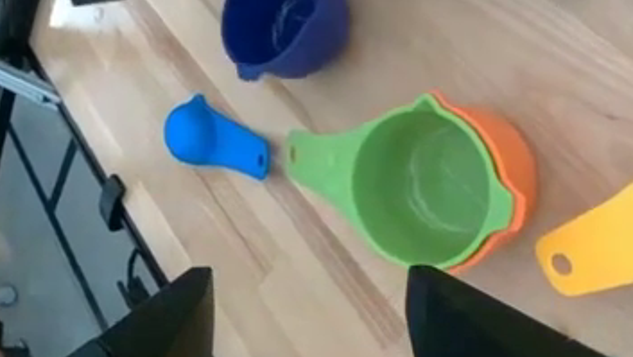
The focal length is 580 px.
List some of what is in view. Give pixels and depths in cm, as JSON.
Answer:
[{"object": "orange cup", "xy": [513, 200], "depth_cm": 25.5}]

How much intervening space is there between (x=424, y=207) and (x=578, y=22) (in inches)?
4.62

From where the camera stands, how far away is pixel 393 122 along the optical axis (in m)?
0.295

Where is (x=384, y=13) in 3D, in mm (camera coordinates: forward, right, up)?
(353, 39, 98)

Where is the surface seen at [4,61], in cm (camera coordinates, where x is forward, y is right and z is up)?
(66.5, -37.8, 14.2)

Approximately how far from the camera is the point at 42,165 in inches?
107.32

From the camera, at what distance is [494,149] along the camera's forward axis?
0.861 feet

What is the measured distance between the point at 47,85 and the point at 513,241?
559mm

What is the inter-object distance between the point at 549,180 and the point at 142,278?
381 millimetres

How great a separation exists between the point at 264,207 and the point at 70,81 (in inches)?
12.92

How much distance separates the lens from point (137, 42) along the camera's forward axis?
1.736ft

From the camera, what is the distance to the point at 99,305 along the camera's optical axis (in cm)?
245.0

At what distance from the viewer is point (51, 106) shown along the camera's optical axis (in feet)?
2.145

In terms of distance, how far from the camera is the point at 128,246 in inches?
22.73

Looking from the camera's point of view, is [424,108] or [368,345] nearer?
[424,108]

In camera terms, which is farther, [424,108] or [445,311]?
[424,108]

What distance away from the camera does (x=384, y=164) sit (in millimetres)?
316

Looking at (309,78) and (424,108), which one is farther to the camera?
(309,78)
